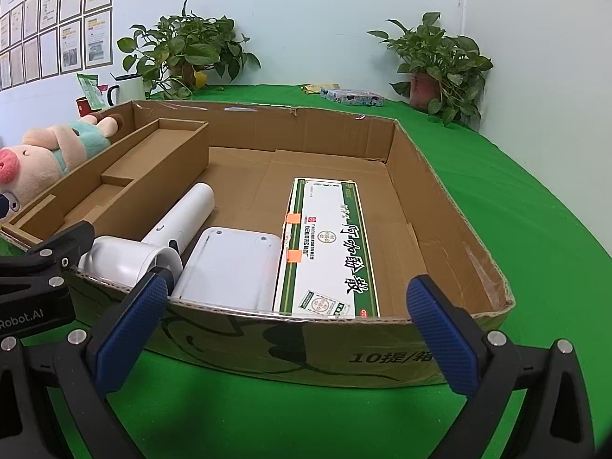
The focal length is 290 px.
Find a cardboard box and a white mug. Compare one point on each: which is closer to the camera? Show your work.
Cardboard box: at (325, 273), depth ≈ 17.2 cm
White mug: at (130, 87), depth ≈ 63.9 cm
Comparison: 17.2 < 63.9
Answer: cardboard box
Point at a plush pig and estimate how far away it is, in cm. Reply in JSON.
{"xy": [83, 142], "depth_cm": 23.6}
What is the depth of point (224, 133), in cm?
44.8
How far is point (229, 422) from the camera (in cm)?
11.8
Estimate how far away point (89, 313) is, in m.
0.132
